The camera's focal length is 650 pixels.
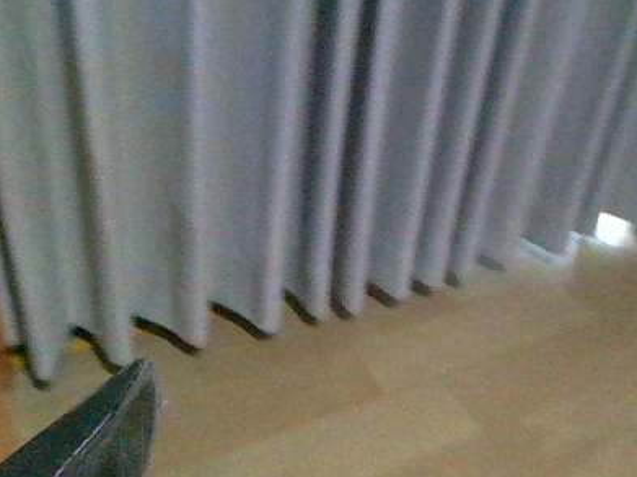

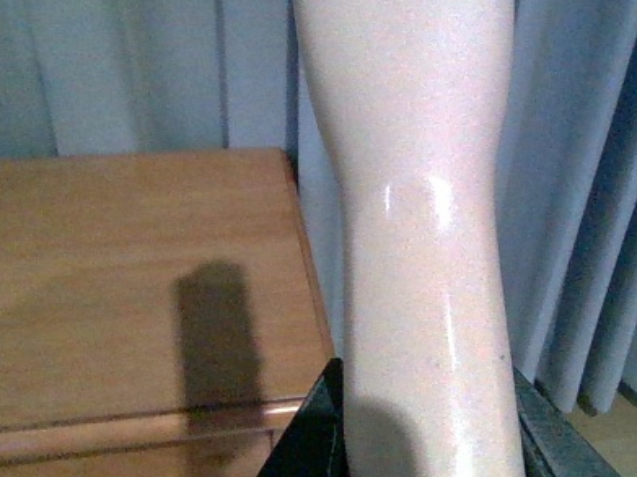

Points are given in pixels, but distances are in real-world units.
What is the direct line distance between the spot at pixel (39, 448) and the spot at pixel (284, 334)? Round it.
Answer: Approximately 7 in
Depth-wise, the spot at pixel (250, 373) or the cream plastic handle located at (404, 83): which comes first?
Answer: The cream plastic handle located at (404, 83)
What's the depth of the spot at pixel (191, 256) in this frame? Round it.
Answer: Approximately 24 in
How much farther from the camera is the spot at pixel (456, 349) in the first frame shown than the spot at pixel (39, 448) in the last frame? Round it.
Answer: 28 in
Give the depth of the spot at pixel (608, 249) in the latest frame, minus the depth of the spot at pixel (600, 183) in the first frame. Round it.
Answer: -17 in
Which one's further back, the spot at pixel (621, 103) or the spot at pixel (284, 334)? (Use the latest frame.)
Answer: The spot at pixel (621, 103)
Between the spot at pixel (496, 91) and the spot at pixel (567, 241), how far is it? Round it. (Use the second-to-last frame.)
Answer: Approximately 17 in
